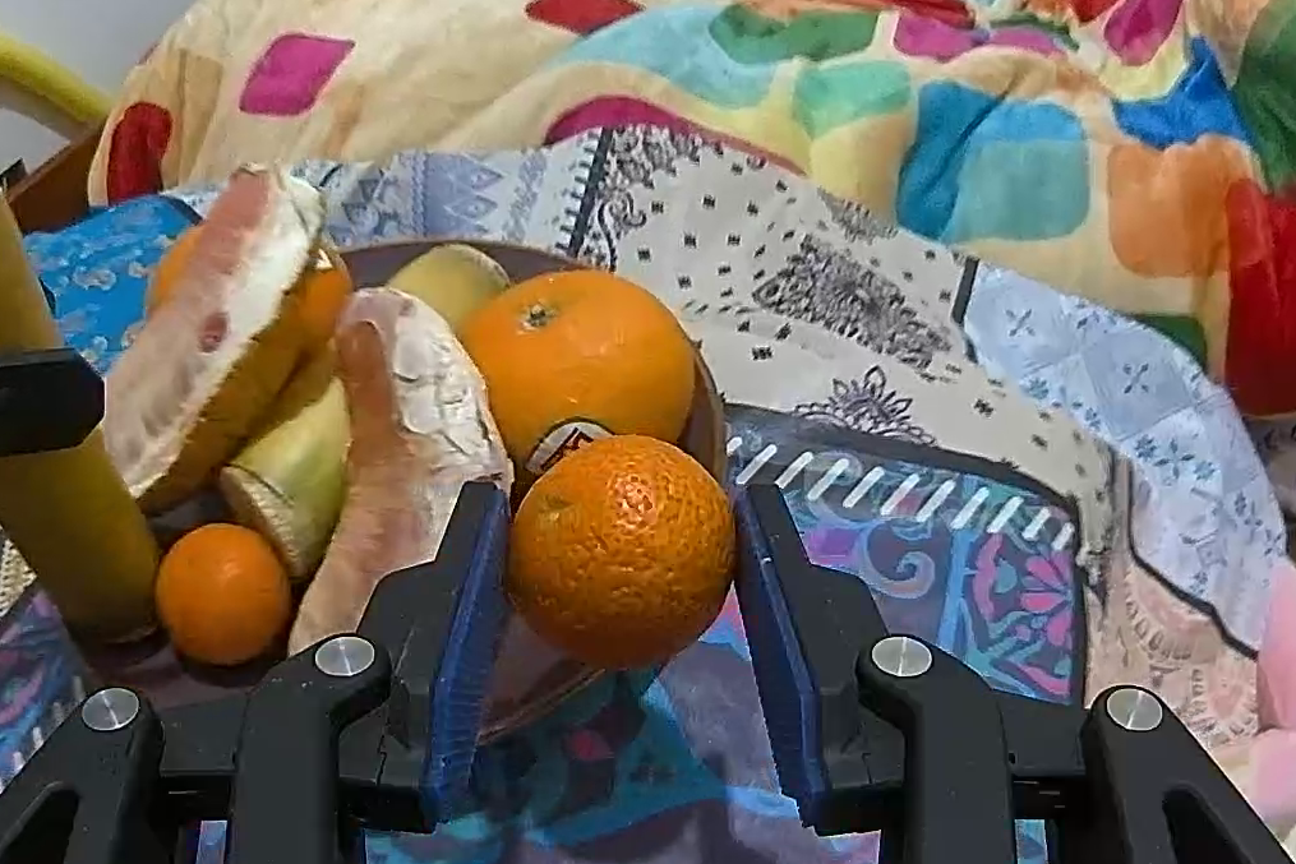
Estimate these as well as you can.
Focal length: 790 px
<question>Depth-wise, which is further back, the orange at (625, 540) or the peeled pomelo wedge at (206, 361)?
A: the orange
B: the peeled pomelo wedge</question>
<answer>B</answer>
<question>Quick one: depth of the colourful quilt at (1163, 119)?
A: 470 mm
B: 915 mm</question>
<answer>A</answer>
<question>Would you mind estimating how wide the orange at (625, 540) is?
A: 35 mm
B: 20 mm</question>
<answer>A</answer>
